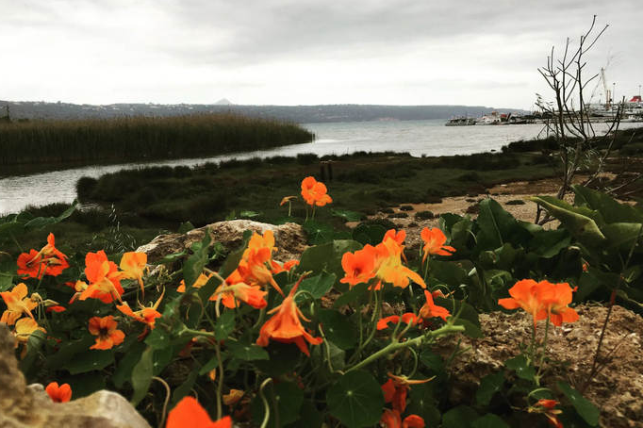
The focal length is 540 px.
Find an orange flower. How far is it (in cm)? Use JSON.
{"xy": [287, 324], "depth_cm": 49.9}
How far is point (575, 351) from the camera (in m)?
0.709
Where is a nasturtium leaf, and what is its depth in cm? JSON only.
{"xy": [141, 376], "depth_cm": 51.8}
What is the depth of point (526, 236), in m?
1.010
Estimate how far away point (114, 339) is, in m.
0.671
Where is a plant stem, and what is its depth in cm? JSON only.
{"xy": [407, 344], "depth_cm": 56.0}
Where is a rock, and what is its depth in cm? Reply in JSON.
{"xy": [232, 238], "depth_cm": 102.1}
